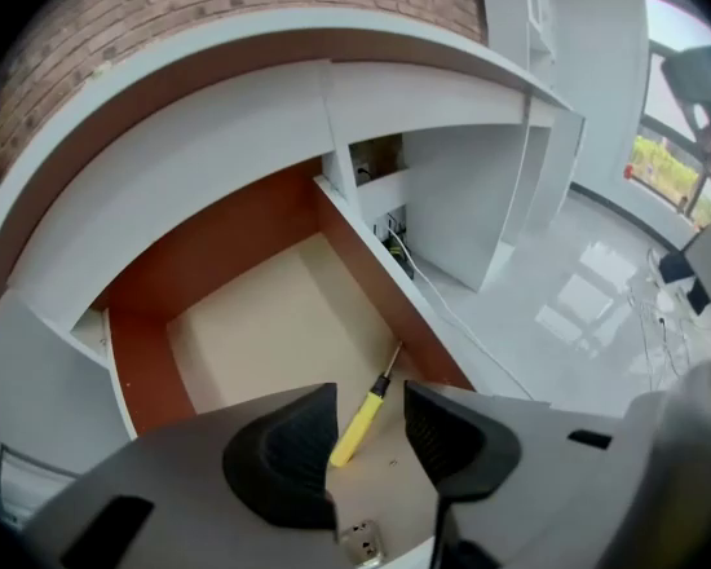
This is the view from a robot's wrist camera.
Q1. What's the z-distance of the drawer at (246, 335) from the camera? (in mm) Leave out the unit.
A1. 221

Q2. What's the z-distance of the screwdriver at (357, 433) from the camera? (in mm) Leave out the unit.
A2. 182

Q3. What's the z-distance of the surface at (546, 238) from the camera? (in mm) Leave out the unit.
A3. 803

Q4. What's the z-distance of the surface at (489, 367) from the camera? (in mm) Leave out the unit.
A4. 544

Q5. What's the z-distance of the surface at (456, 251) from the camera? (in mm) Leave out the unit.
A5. 727

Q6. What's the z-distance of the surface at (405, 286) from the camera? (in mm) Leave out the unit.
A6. 155

